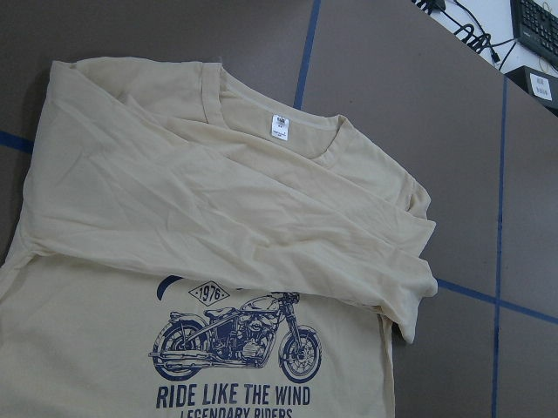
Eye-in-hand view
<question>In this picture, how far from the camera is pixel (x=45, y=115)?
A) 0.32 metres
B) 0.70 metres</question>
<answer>A</answer>
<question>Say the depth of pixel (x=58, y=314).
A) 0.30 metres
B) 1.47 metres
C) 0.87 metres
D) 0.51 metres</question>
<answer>A</answer>
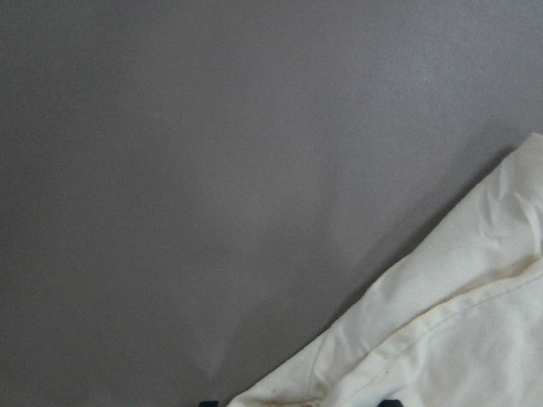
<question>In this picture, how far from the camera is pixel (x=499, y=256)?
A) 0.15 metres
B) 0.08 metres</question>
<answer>A</answer>
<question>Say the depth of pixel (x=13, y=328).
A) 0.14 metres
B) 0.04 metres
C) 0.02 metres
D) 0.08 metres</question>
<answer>A</answer>
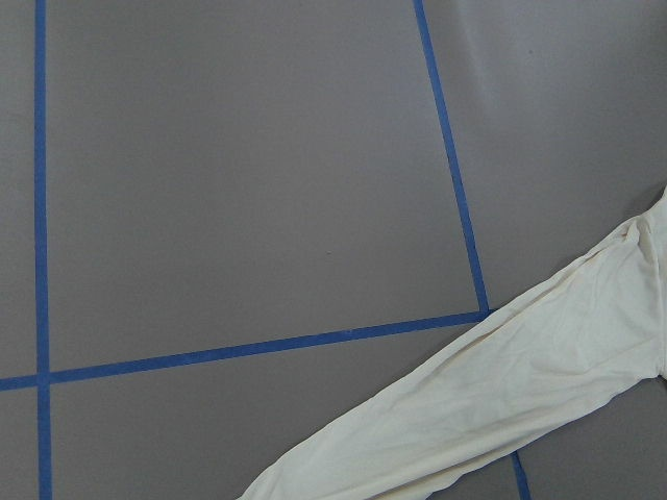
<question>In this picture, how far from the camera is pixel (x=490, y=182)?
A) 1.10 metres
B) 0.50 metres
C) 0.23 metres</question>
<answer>B</answer>
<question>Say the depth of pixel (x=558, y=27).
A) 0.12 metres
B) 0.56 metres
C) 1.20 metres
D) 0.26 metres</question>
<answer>B</answer>
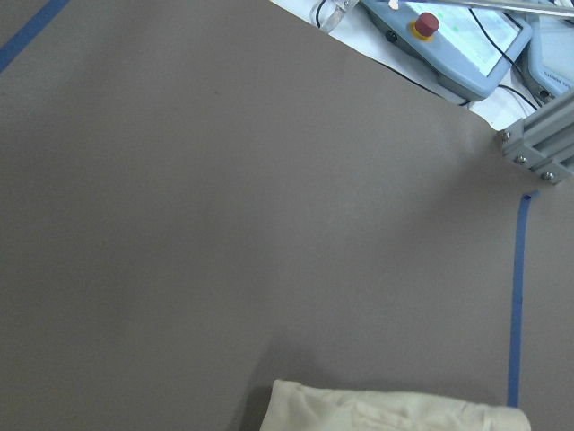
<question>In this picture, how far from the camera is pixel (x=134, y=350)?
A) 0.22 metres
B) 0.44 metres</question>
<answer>A</answer>
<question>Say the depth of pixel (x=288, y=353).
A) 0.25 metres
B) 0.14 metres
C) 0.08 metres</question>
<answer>A</answer>
